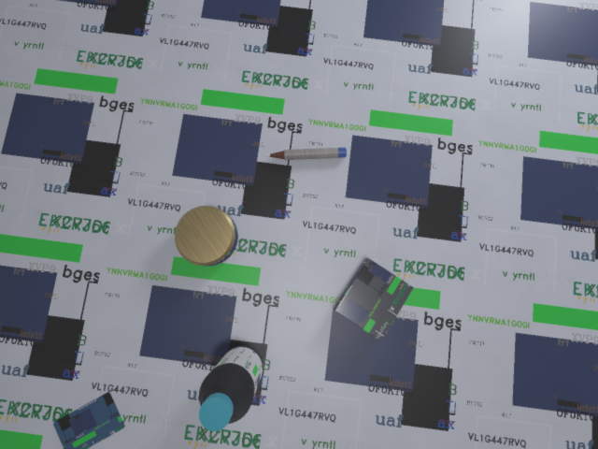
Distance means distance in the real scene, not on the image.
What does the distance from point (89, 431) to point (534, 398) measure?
62.5 centimetres

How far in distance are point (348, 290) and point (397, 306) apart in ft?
0.230

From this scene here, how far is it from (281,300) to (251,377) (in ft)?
0.439

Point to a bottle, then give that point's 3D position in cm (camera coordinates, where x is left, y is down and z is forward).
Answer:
[230, 387], at (7.0, 16.7, 36.6)

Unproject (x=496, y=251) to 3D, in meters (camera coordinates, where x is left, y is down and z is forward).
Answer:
(-0.295, 0.040, 0.533)

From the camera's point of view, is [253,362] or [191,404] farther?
[191,404]

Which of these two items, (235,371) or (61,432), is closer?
(235,371)

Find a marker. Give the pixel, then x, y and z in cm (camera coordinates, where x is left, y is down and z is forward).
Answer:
(310, 153), at (-1.8, -10.6, 53.6)

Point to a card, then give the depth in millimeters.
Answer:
[90, 424], 496 millimeters

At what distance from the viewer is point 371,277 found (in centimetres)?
49.9

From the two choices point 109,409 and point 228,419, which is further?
point 109,409

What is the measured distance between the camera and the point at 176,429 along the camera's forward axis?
49.6cm

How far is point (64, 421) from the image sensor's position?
19.54 inches

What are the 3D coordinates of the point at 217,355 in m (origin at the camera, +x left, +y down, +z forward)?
(0.117, 0.187, 0.510)

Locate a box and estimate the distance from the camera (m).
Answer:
[373,298], 0.495 m

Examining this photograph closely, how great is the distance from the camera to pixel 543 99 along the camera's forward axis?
56.6 centimetres

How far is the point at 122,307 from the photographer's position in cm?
51.9

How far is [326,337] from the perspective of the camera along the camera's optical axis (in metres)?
0.515

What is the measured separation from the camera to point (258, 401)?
502 mm

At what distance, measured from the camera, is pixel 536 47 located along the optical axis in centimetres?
57.8

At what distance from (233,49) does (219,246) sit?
322 mm
